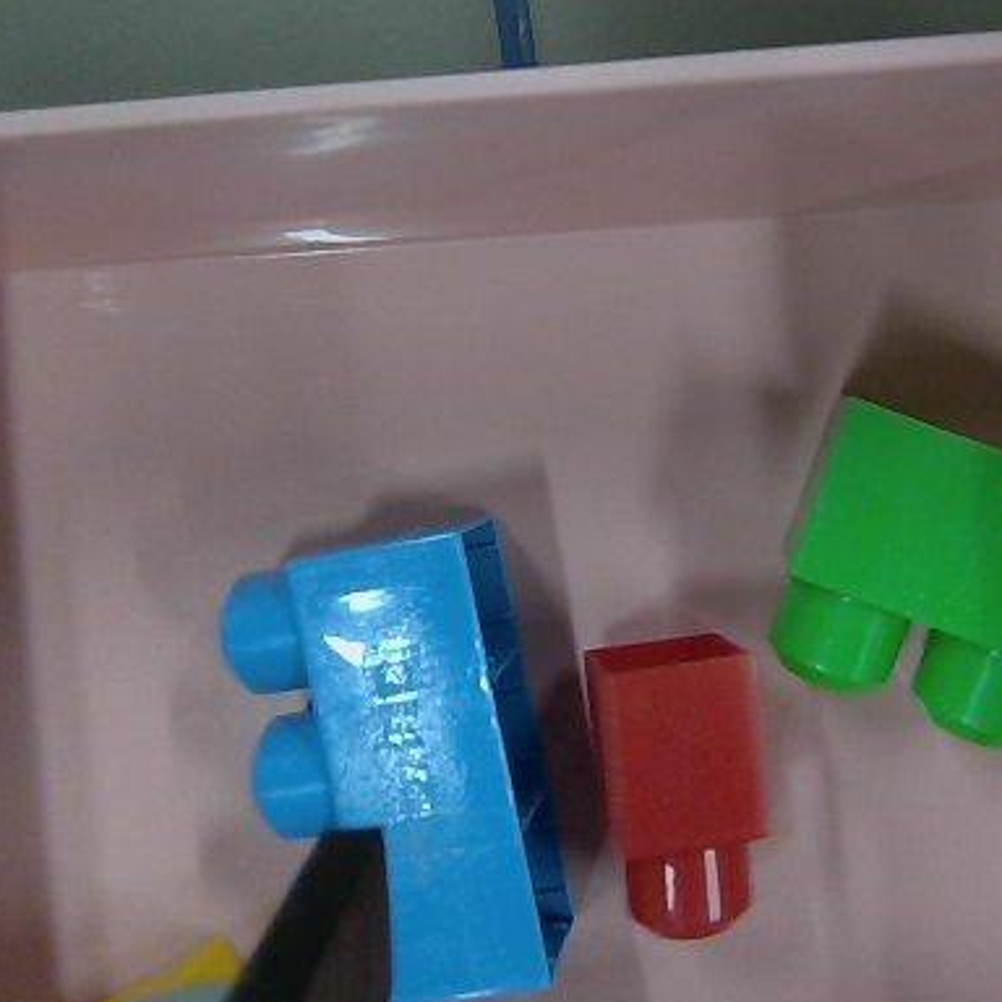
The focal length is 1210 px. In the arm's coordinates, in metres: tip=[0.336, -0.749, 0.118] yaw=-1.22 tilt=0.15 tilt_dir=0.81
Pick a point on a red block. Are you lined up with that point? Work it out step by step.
Red block: at (679, 776)
Spot straight below the gripper: (748, 712)
Error right in the image ≈ -0.014 m
Error up in the image ≈ -0.013 m
Image right, in the arm's axes = (cos(yaw), sin(yaw)) = (cos(-1.22), sin(-1.22)) = (0.344, -0.939)
Image up, in the arm's axes = (-sin(yaw), cos(yaw)) = (0.939, 0.344)
Move = error right × image right + error up × image up = -0.014 × (0.344, -0.939) + (-0.013) × (0.939, 0.344) = (-0.017, 0.009) m
Target = tip + move = (0.336, -0.749) + (-0.017, 0.009) = (0.319, -0.740) m
Distance to move = √((-0.017)² + 0.009²) = 0.019 m
Lined up (within 0.02 m)? 0.019 < 0.02, so yes
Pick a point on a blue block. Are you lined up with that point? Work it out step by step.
Blue block: at (424, 771)
Spot straight below the gripper: (748, 712)
Error right in the image ≈ -0.066 m
Error up in the image ≈ -0.011 m
Image right, in the arm's axes = (cos(yaw), sin(yaw)) = (cos(-1.22), sin(-1.22)) = (0.344, -0.939)
Image up, in the arm's axes = (-sin(yaw), cos(yaw)) = (0.939, 0.344)
Move = error right × image right + error up × image up = -0.066 × (0.344, -0.939) + (-0.011) × (0.939, 0.344) = (-0.033, 0.058) m
Target = tip + move = (0.336, -0.749) + (-0.033, 0.058) = (0.303, -0.691) m
Distance to move = √((-0.033)² + 0.058²) = 0.067 m
Lined up (within 0.02 m)? 0.067 ≥ 0.02, so no
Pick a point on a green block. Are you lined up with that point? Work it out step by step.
Green block: at (964, 567)
Spot straight below the gripper: (748, 712)
Error right in the image ≈ 0.042 m
Error up in the image ≈ 0.028 m
Image right, in the arm's axes = (cos(yaw), sin(yaw)) = (cos(-1.22), sin(-1.22)) = (0.344, -0.939)
Image up, in the arm's axes = (-sin(yaw), cos(yaw)) = (0.939, 0.344)
Move = error right × image right + error up × image up = 0.042 × (0.344, -0.939) + 0.028 × (0.939, 0.344) = (0.041, -0.030) m
Target = tip + move = (0.336, -0.749) + (0.041, -0.030) = (0.377, -0.779) m
Distance to move = √(0.041² + (-0.030)²) = 0.051 m
Lined up (within 0.02 m)? 0.051 ≥ 0.02, so no
